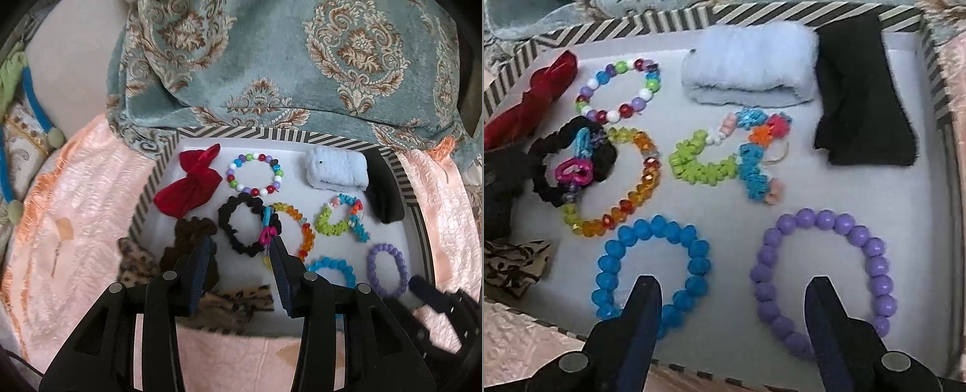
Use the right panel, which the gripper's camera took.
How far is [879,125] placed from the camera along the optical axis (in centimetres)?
17.7

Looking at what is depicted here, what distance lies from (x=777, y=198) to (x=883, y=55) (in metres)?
0.10

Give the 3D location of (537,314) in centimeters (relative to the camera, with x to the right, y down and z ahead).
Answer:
(-10.1, 6.4, 18.6)

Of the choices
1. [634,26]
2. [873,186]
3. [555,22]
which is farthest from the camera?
[555,22]

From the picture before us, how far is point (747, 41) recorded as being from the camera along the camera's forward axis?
21.9cm

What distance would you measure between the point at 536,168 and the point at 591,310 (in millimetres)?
112

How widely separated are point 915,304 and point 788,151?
104 millimetres

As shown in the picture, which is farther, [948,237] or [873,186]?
[873,186]

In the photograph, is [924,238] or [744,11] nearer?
[924,238]

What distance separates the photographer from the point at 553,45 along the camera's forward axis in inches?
12.36

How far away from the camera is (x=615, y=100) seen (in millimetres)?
272

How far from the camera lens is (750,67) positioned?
0.702ft

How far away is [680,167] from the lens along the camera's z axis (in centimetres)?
21.5

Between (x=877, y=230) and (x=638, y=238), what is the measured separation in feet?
0.39

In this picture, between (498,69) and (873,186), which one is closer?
(873,186)

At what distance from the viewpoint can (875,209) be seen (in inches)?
6.88

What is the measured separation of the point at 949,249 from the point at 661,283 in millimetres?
130

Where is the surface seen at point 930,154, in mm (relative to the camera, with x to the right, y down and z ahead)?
(105, -21, 179)

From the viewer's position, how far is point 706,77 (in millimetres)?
221

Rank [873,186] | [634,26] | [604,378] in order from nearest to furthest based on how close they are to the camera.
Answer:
[604,378], [873,186], [634,26]

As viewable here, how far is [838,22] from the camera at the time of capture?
0.22 metres

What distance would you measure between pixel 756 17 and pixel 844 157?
5.08 inches

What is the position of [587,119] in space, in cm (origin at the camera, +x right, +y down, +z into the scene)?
(-9.4, -5.3, 25.3)
